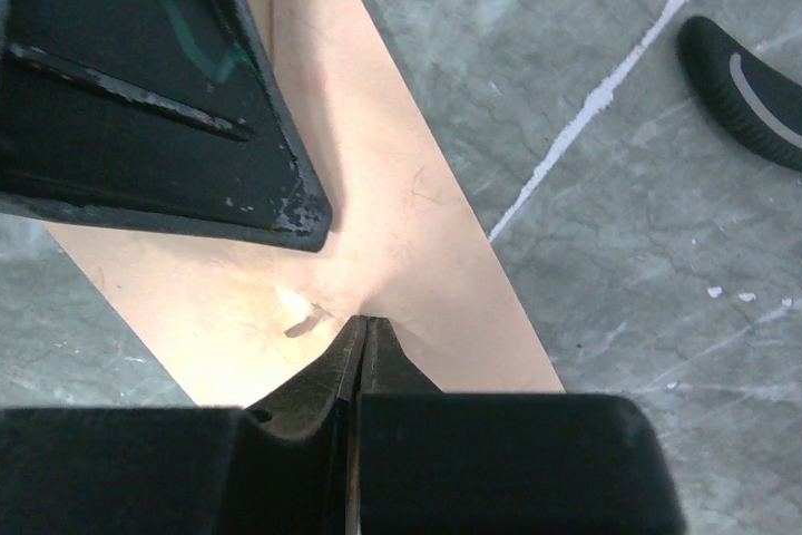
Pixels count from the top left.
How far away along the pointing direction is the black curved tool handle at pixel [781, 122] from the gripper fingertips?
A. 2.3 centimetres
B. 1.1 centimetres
A. 2.3 centimetres
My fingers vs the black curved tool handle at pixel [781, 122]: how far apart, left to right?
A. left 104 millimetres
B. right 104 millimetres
B. right 104 millimetres
